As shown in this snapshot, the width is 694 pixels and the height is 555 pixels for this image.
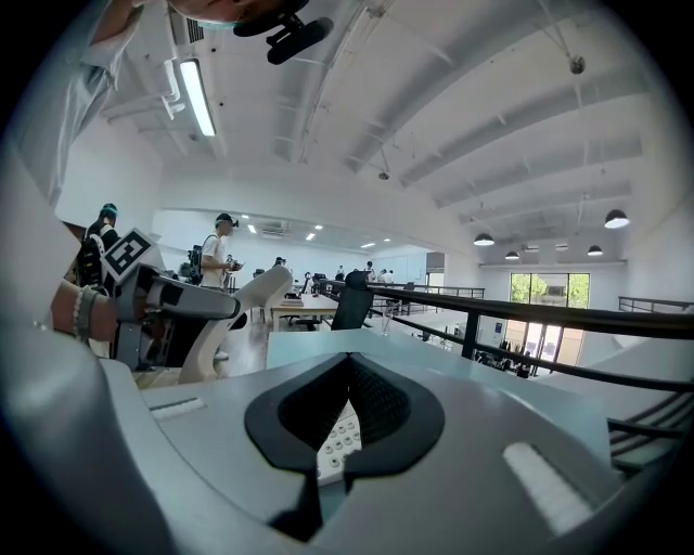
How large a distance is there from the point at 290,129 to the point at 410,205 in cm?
350.7

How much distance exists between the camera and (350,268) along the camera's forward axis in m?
5.658

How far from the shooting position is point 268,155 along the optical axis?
9.097 ft

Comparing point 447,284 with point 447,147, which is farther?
point 447,284

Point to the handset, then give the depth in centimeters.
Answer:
(234, 313), 14.9 centimeters

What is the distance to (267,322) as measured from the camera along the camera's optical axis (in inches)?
125.79

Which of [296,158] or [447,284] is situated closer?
[296,158]

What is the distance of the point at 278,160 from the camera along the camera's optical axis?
116.44 inches

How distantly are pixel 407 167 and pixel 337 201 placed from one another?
1.829 metres

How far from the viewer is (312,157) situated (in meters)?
2.967

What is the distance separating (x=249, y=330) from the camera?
2.715 meters

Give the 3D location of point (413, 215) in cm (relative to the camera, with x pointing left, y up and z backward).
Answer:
(-189.4, 168.3, -431.0)

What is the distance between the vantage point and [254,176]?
2.817 metres

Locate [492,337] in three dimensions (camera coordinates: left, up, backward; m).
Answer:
(-6.277, -2.734, -5.397)

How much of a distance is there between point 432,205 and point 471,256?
2699 mm

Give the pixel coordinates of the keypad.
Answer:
(336, 440)

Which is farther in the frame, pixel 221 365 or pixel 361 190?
pixel 361 190

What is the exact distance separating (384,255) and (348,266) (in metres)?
1.407

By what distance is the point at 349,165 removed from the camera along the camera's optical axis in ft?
10.867
